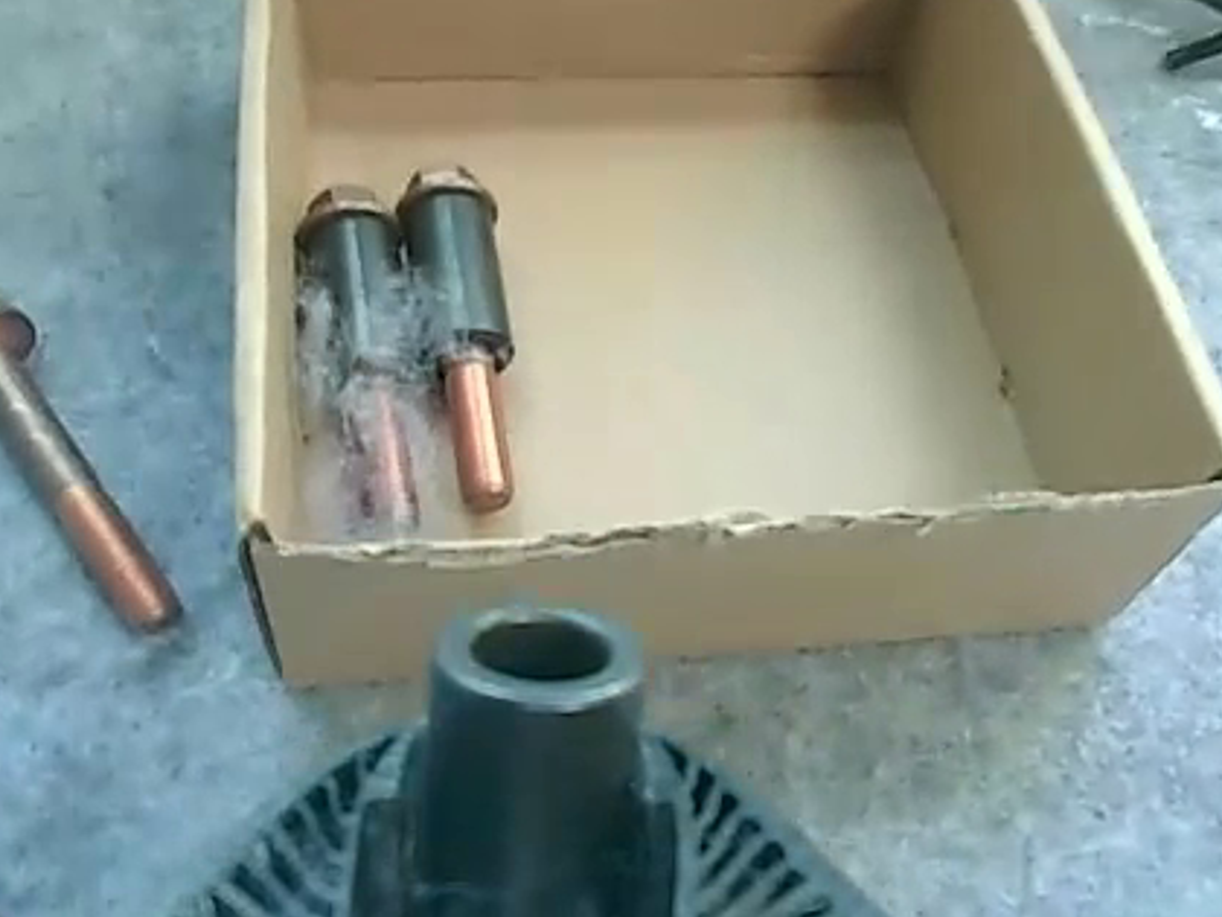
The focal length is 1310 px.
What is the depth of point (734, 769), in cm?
22.2
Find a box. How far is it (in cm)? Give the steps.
Pixel: (737, 557)
Edges: (234, 280), (1171, 280)
Apparent size = 1171 − 234 = 937 px
True size ≈ 15.4 cm
Depth = focal length × true size ÷ apparent size = 1310 × 15.4 ÷ 937 = 21.5 cm
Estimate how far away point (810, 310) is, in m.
0.277
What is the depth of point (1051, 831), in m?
0.222
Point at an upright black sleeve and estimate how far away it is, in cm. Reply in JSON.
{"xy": [536, 691], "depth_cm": 10.9}
